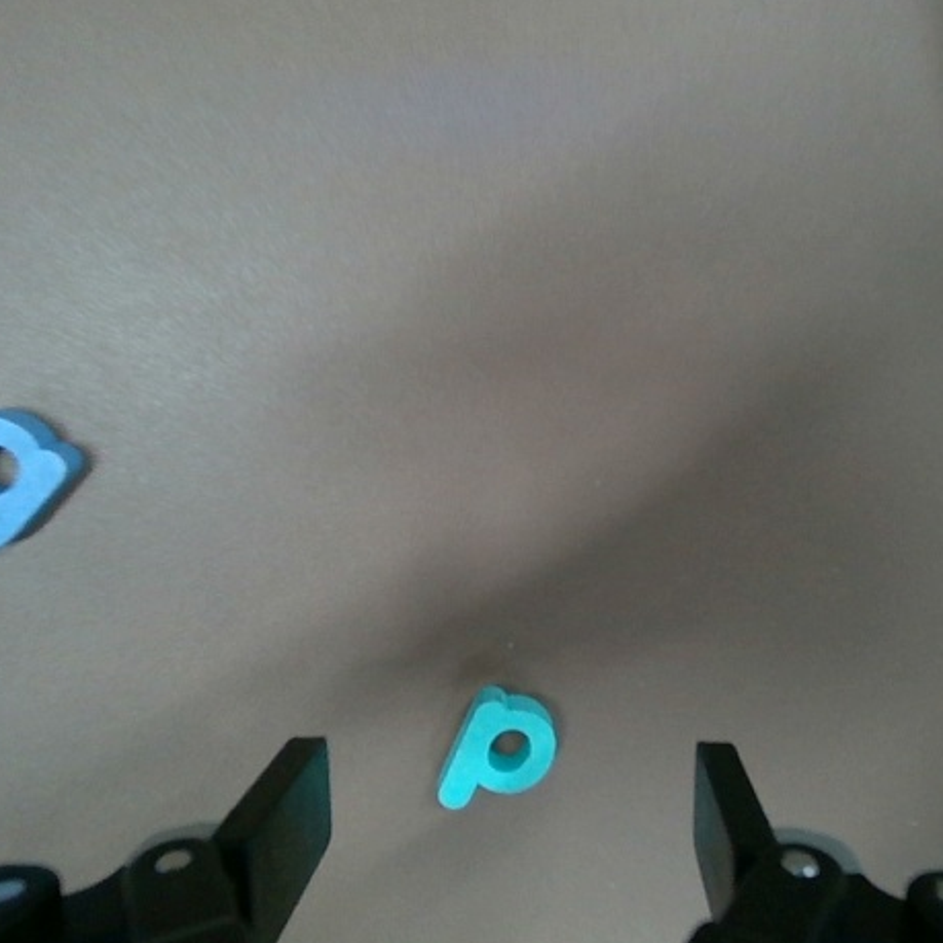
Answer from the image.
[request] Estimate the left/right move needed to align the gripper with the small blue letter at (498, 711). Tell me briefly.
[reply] 0.7 cm to the left, approximately.
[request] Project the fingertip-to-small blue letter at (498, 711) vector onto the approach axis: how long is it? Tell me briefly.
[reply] 3.7 cm ahead.
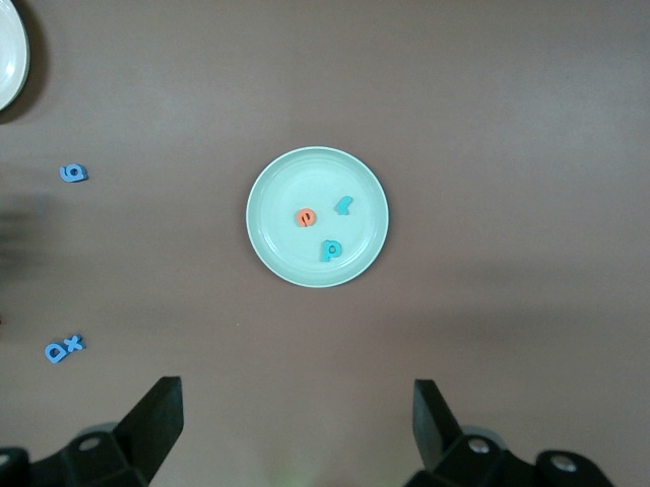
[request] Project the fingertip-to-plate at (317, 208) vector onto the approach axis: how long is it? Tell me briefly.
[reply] 41.3 cm ahead.
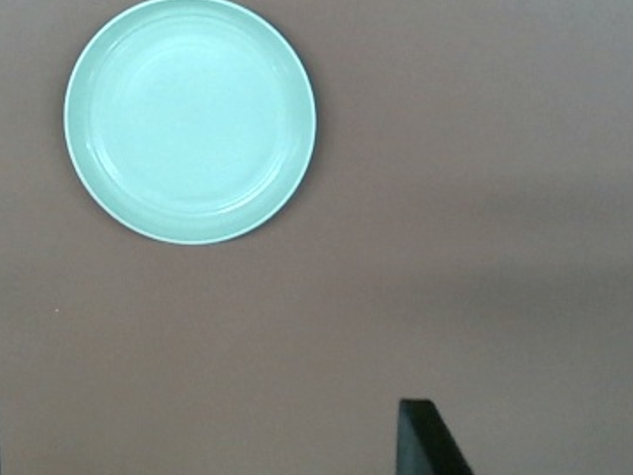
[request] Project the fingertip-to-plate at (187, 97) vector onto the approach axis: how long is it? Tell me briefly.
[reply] 40.1 cm ahead.
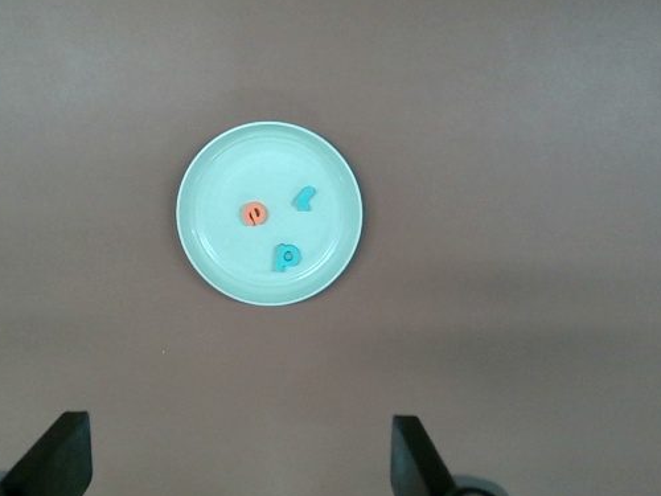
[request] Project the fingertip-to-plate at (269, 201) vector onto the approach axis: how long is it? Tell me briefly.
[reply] 41.0 cm ahead.
